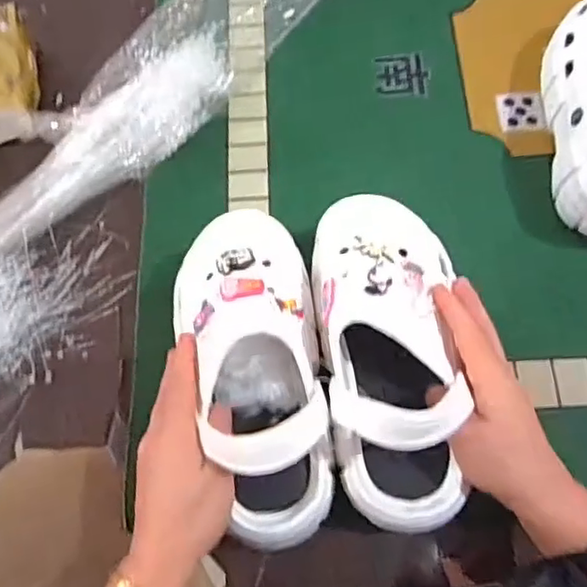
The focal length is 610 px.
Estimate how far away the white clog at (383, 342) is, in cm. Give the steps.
Edge pixels: (370, 193), (420, 532)
Real size ≈ 23.7 cm
Size in pixels = √((420 - 370)² + (532 - 193)²) = 343 px
Depth = focal length × real size / size in pixels = 610 × 23.7 / 343 = 42.1 cm
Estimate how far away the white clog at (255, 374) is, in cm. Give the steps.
Edge pixels: (227, 213), (277, 551)
Real size ≈ 24.8 cm
Size in pixels = √((277 - 227)² + (551 - 213)²) = 342 px
Depth = focal length × real size / size in pixels = 610 × 24.8 / 342 = 44.2 cm
